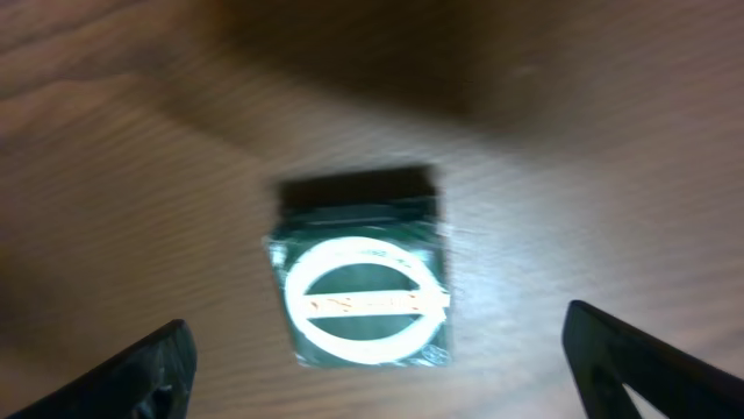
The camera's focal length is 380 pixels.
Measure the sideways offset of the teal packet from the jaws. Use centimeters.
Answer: 0.5 centimetres to the left
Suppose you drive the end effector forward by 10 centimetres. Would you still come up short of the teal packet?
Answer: no
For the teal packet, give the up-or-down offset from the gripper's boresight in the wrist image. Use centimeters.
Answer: 0.2 centimetres up
